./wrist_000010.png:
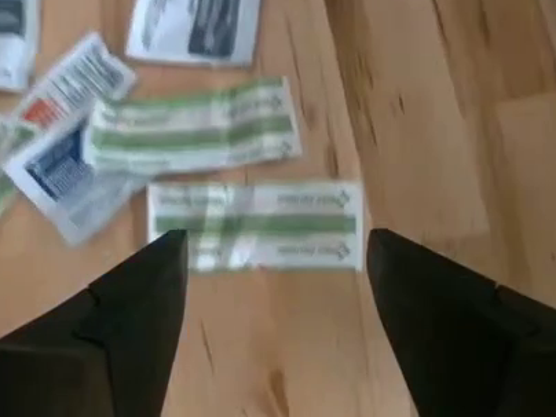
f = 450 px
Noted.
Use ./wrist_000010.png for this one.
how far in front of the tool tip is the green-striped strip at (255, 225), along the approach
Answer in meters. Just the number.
0.060

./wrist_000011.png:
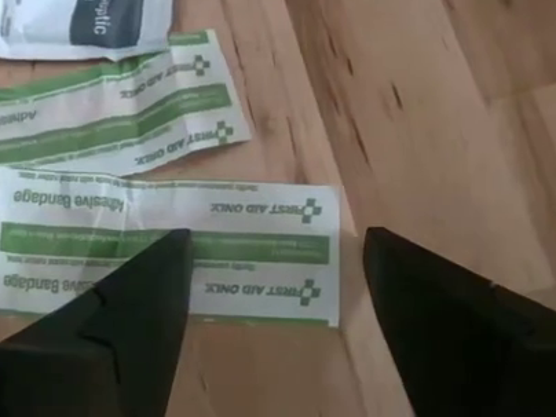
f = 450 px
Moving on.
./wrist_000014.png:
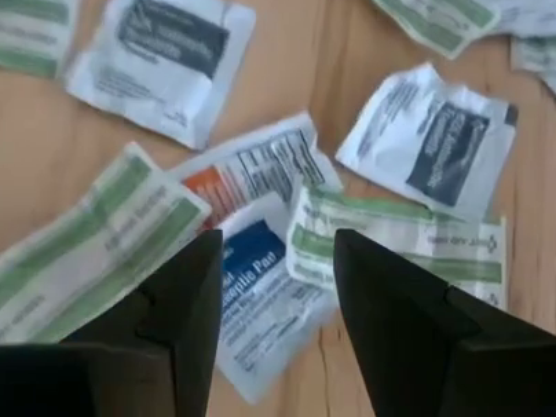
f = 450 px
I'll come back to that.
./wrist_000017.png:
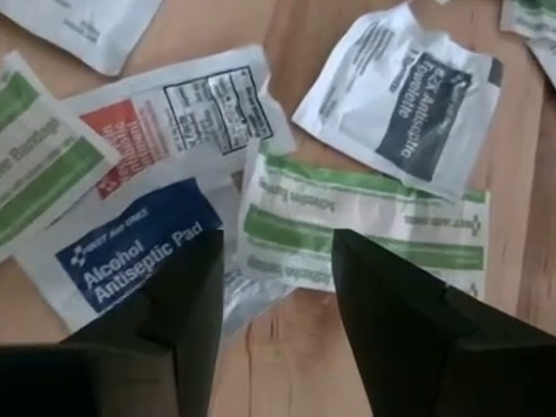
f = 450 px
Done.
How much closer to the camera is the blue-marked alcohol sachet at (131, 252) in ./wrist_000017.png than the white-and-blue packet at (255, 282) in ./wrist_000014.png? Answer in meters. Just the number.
0.037

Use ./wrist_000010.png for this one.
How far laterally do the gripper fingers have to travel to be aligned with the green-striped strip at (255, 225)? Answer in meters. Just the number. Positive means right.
-0.006

